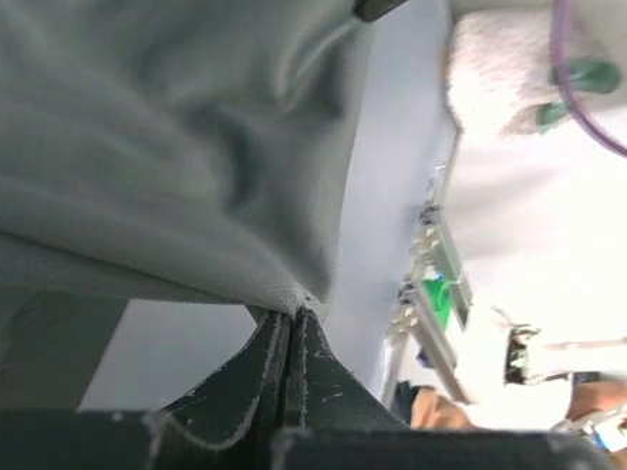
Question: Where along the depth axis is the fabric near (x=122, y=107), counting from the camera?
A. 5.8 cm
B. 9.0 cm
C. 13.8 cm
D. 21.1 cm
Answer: D

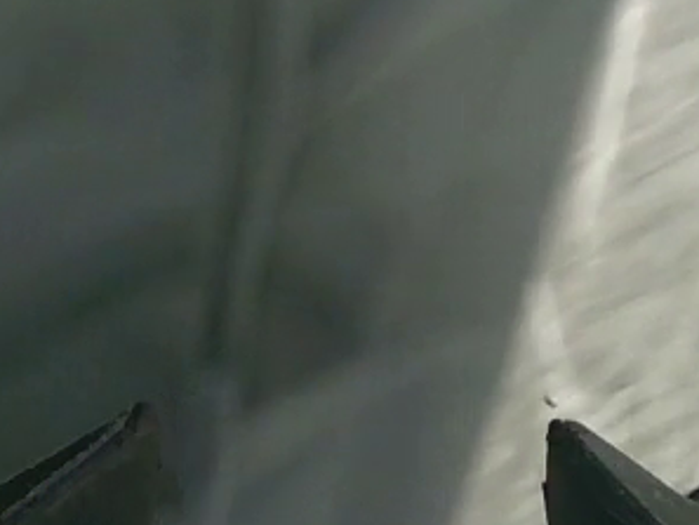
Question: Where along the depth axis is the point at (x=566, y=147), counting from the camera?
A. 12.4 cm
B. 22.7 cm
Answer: B

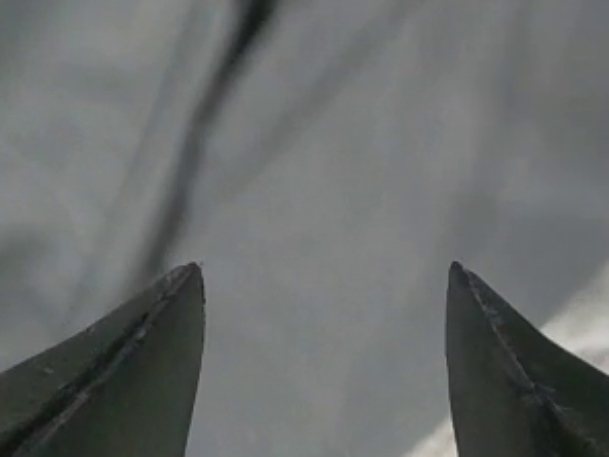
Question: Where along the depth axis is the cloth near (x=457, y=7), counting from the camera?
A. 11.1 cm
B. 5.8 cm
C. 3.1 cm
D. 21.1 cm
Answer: D

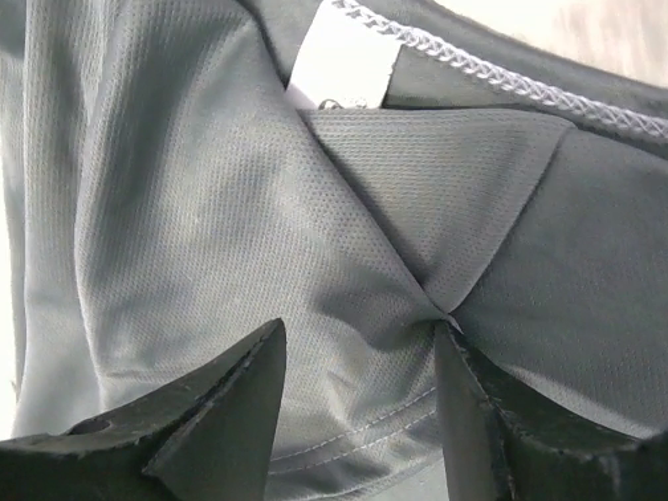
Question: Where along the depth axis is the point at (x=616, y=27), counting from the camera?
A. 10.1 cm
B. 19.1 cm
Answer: A

